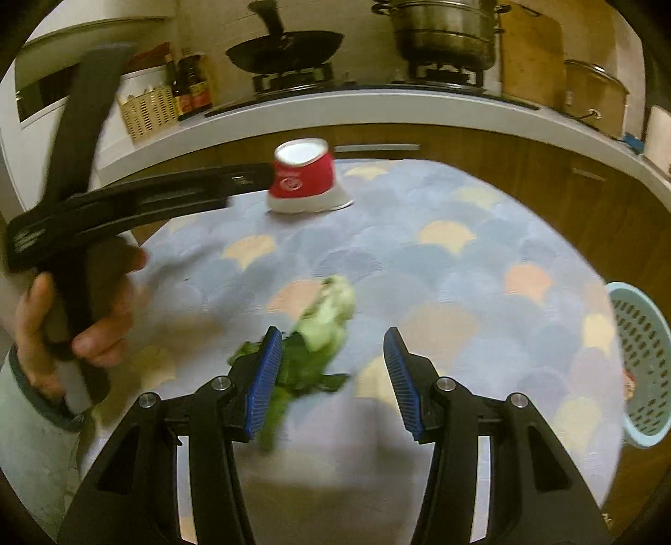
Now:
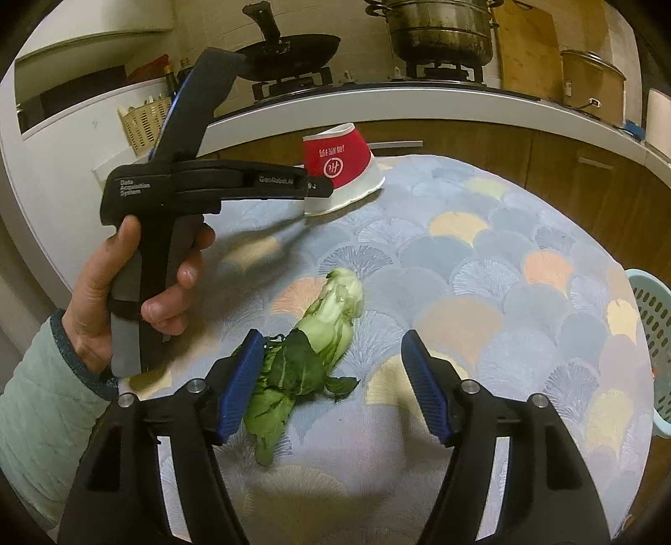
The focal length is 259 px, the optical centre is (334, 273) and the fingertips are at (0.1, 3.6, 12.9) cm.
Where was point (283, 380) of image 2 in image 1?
[287, 377]
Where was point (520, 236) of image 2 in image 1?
[505, 247]
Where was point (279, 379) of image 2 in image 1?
[284, 376]
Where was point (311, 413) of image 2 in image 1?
[307, 405]
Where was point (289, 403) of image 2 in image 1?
[288, 396]
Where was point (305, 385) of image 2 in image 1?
[302, 380]
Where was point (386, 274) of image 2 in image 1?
[374, 279]
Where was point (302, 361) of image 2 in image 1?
[300, 360]
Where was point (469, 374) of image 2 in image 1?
[445, 375]
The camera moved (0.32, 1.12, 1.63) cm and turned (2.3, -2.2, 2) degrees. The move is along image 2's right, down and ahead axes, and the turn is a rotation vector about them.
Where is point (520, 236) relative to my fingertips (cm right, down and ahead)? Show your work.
Same point in image 1: (505, 247)
Lens distortion: too large to triangulate
Depth by eye: about 18.9 cm
Right of the camera: about 16.9 cm
Down from the camera: about -3.4 cm
Offset = (right, down, depth) - fingertips = (16.9, -3.4, 18.9) - (0.1, 3.6, 12.9) = (16.8, -7.0, 6.0) cm
Between the fingers? no
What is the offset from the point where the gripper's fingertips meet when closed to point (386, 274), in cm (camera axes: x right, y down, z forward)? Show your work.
Same point in image 1: (374, 279)
Lens distortion: small
Without the rotation = (374, 279) rotated by (-2.3, 2.2, -2) degrees = (385, 288)
Parallax in y = 288 - 274 = 14 px
Pixels from centre = 288 - 273 = 15 px
Depth = (focal length * move down - pixels from centre * move ahead) / parallax = (259 * 1.12 - 15 * 1.63) / 14 = (290.08 - 24.45) / 14 = 265.63 / 14 = 19.0 cm
Right of the camera = (x - centre x) * depth / focal length = (386 - 334) * 19.0 / 259 = 3.8 cm
Down from the camera = (y - centre y) * depth / focal length = (274 - 273) * 19.0 / 259 = 0.1 cm
Offset = (right, down, depth) - fingertips = (3.8, 0.1, 19.0) - (0.1, 3.6, 12.9) = (3.7, -3.5, 6.1) cm
Between the fingers? no
